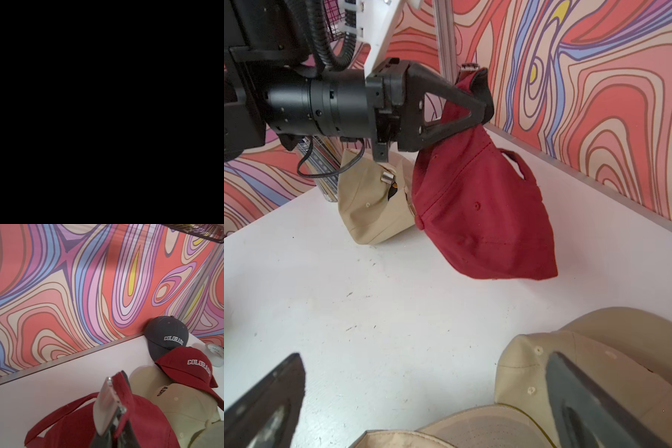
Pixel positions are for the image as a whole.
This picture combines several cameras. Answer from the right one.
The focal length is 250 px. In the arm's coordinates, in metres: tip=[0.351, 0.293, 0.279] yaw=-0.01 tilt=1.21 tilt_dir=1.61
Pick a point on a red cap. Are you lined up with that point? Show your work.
Red cap: pixel (484, 217)
Going straight down, the gripper lands at: (459, 429)
Gap right in the image ≈ 0.044 m
Gap up in the image ≈ 0.150 m
Image right, in the arm's axes = (cos(yaw), sin(yaw)) = (cos(-0.01), sin(-0.01)) = (1.000, -0.010)
Image up, in the arm's axes = (-sin(yaw), cos(yaw)) = (0.010, 1.000)
Move = gap right × image right + gap up × image up = 0.044 × (1.000, -0.010) + 0.150 × (0.010, 1.000) = (0.045, 0.150) m
Goal = tip + move = (0.351, 0.293) + (0.045, 0.150) = (0.396, 0.443) m
Distance to move = √(0.045² + 0.150²) = 0.157 m
Lined up (within 0.02 m)? 0.157 ≥ 0.02, so no
